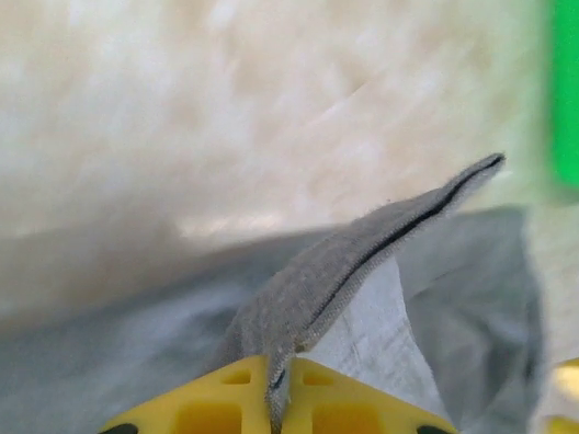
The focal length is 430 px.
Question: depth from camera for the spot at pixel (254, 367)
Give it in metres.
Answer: 0.083

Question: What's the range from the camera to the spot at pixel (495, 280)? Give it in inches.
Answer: 16.5

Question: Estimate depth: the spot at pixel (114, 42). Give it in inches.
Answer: 8.4

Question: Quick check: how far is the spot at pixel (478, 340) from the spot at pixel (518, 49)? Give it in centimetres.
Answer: 28.6

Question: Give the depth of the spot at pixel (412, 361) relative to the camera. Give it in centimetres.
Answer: 34.5

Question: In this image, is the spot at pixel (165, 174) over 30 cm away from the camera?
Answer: no

